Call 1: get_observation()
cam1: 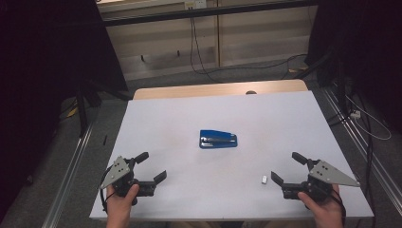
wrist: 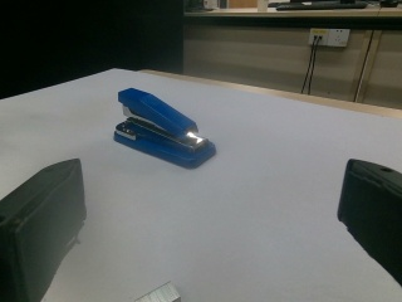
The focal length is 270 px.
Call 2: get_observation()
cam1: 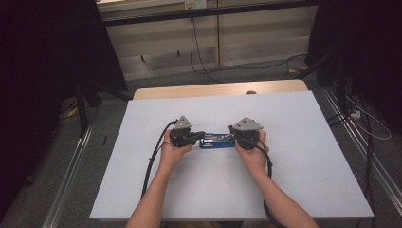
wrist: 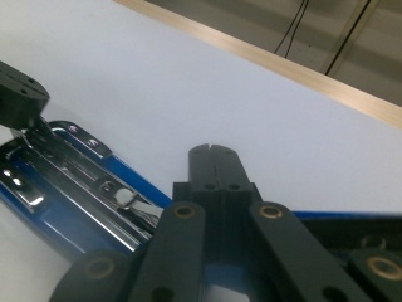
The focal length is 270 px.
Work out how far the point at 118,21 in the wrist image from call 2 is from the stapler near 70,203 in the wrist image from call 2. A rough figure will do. Roughly 27 cm in a straight line.
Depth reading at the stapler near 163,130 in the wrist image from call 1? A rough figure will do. 31 cm, roughly.
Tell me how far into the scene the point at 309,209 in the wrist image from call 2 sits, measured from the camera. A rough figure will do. About 18 cm from the camera.
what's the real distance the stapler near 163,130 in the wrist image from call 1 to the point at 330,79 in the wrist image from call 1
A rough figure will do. That's roughly 138 cm.
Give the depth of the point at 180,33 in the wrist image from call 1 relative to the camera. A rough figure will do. It's 136 cm away.
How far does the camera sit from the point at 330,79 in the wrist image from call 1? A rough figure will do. Its depth is about 144 cm.
